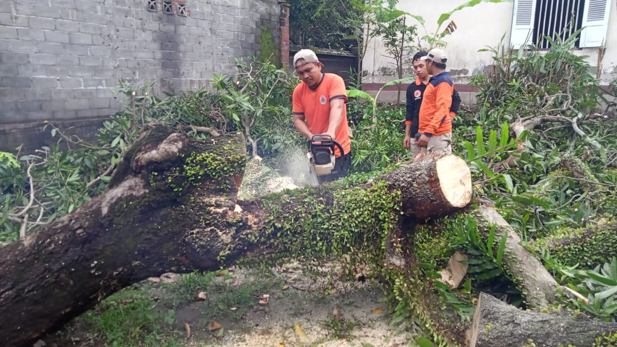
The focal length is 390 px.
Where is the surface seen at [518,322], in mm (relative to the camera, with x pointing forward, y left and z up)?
(1961, -1068, -757)

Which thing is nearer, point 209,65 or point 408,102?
point 408,102

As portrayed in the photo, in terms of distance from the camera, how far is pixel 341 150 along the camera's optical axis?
317 centimetres

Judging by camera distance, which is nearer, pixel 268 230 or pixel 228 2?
pixel 268 230

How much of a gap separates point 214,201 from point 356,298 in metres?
1.30

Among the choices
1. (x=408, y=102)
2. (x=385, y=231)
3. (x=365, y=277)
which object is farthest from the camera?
(x=408, y=102)

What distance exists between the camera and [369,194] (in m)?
2.39

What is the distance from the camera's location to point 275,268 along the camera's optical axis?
3248mm

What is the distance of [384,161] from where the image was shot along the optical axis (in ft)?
15.8

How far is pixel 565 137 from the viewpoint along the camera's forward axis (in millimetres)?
5031

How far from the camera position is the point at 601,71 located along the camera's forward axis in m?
6.32

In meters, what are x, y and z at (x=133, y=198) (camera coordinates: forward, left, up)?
(2.30, 1.04, -0.15)

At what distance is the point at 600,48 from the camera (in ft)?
20.6

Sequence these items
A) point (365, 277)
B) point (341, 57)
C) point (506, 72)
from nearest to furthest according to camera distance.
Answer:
1. point (365, 277)
2. point (506, 72)
3. point (341, 57)

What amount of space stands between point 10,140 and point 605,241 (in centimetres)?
576

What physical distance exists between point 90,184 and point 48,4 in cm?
229

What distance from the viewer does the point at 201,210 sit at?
7.76ft

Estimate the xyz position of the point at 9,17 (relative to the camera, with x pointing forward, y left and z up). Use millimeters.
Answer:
(4277, 3308, 1723)

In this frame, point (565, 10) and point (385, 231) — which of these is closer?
point (385, 231)

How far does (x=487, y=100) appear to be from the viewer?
6.17 m

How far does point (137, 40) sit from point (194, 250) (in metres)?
4.24

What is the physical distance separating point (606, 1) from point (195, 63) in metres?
6.68

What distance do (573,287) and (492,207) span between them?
2.37ft
